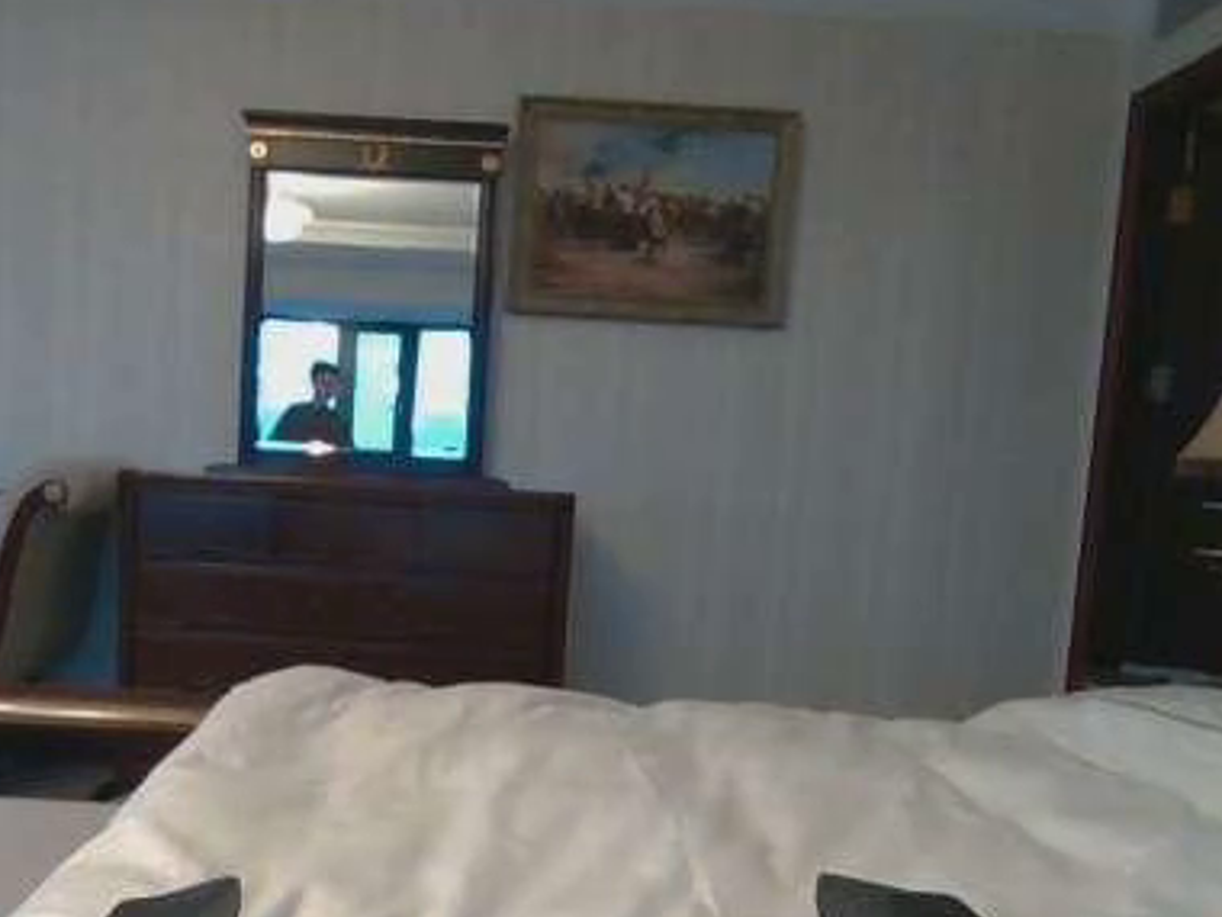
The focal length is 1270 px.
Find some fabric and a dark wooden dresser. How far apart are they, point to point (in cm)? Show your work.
Fabric: pixel (467, 844), depth ≈ 101.0 cm
Dark wooden dresser: pixel (381, 577), depth ≈ 322.3 cm
Gap in the image plane ≈ 34.4 cm
Depth gap = 322.3 - 101.0 = 221.3 cm
Distance = sqrt(gap in the image plane^2 + depth gap^2) = sqrt(34.4^2 + 221.3^2) = 224.0 cm
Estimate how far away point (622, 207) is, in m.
3.622
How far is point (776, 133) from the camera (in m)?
3.614
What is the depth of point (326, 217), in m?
3.577
